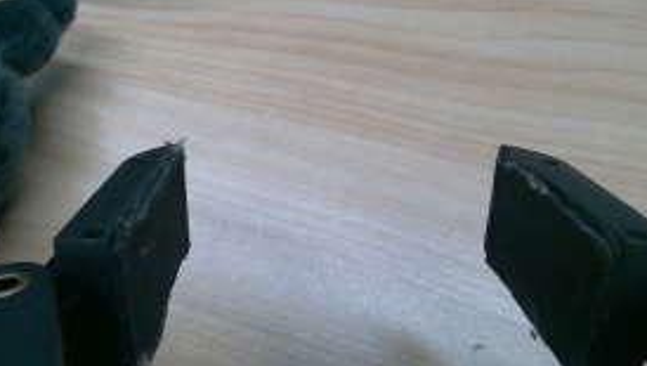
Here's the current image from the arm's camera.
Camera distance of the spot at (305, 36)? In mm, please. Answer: The depth is 181 mm.
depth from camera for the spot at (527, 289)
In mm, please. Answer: 86 mm.
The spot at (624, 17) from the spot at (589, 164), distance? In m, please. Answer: Roughly 0.079 m in a straight line.
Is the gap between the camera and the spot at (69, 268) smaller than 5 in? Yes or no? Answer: Yes.
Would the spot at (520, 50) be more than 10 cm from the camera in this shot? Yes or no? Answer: Yes.
